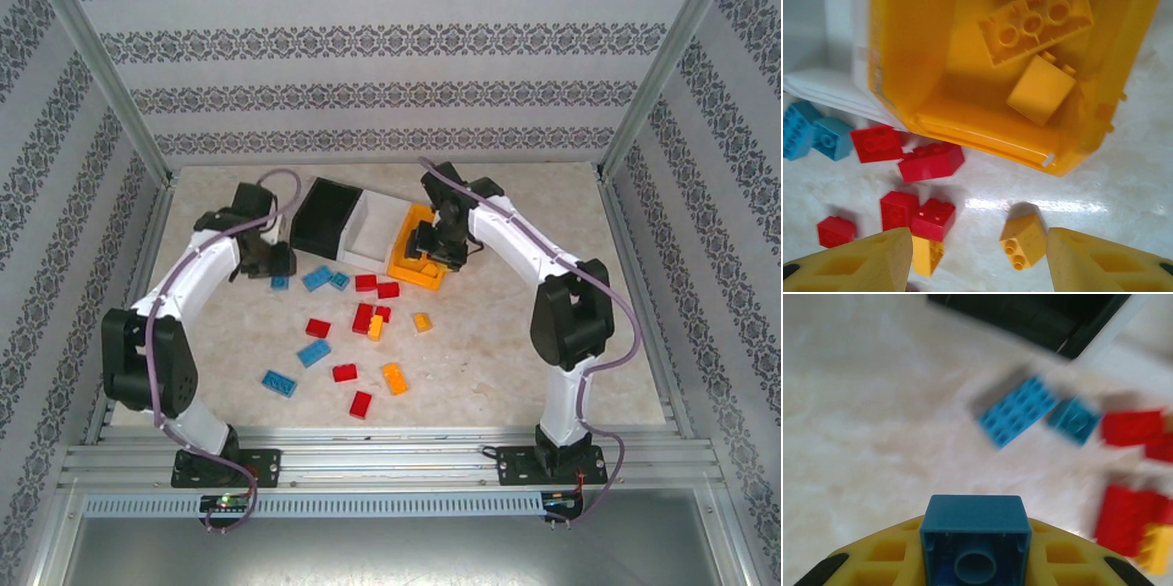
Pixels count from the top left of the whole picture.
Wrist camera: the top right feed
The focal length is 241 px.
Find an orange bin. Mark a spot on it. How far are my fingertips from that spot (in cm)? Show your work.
Where the fingertips would meet: pixel (979, 238), depth ≈ 9.3 cm
Orange bin: pixel (935, 91), depth ≈ 18.8 cm
Ahead = object depth - fingertip depth = 18.8 - 9.3 = 9.5 cm
Right of the fingertips ≈ -3.4 cm
Down from the fingertips ≈ -8.0 cm
Total distance = √(ahead² + right² + down²) = √(9.5² + (-3.4)² + (-8.0)²) = 12.9 cm
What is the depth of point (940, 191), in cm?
23.9
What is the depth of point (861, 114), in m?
0.194
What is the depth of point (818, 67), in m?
0.224
